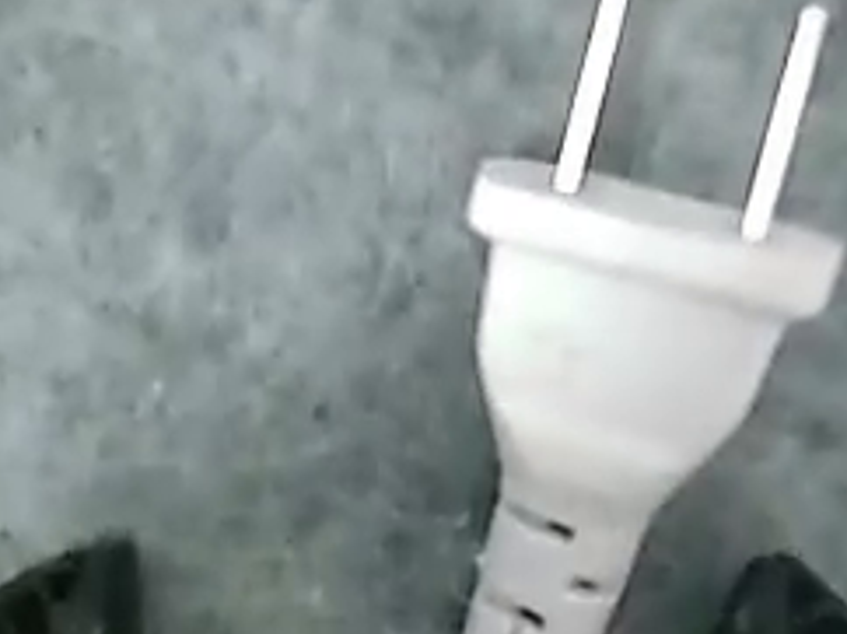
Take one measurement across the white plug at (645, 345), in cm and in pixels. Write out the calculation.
Real size ≈ 2.3 cm
Endpoints: (490, 247), (747, 410)
Size in the image = sqrt((747 - 490)^2 + (410 - 247)^2) = 304 px
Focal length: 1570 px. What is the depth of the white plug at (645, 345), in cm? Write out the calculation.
Distance from the camera = focal length * real size / size in the image = 1570 * 2.3 / 304 = 11.9 cm
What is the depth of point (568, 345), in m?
0.115
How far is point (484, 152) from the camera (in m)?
0.120
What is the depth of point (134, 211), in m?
0.117
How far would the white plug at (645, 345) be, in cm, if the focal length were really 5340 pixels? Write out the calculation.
Distance from the camera = focal length * real size / size in the image = 5340 * 2.3 / 304 = 40.4 cm
